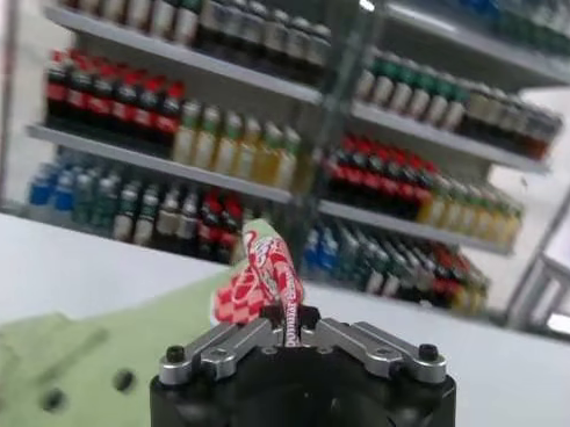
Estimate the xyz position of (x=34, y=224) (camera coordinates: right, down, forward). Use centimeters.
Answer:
(-33.7, 1.5, 49.5)

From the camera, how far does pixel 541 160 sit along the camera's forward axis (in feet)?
5.179

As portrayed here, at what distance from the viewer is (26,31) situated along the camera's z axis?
53.86 inches

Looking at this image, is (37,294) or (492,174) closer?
(37,294)

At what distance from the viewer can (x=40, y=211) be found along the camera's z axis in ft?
4.181

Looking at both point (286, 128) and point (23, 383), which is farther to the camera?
point (286, 128)

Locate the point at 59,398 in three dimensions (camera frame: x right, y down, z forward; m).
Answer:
(-0.173, 0.142, 0.282)

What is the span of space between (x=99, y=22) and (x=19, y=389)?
1168 millimetres

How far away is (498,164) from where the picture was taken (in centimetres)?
183.5

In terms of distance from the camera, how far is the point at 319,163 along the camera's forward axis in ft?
4.147

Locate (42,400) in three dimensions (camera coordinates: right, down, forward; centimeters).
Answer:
(-18.4, 14.2, 27.7)

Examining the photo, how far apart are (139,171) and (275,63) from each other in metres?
0.671

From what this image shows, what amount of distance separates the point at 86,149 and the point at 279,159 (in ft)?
2.119

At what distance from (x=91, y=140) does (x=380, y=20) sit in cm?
97.7

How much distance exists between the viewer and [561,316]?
2.608m

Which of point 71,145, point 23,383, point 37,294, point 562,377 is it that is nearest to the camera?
point 23,383

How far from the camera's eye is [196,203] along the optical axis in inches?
56.36

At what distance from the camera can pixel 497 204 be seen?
1.563 meters

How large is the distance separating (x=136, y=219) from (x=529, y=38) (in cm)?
157.9

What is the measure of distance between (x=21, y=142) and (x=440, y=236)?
1639 millimetres

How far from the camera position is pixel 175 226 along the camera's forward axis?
4.489 ft

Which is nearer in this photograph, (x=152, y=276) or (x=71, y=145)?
(x=152, y=276)

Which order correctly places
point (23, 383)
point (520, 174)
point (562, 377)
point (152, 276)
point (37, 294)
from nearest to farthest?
point (23, 383), point (37, 294), point (152, 276), point (562, 377), point (520, 174)
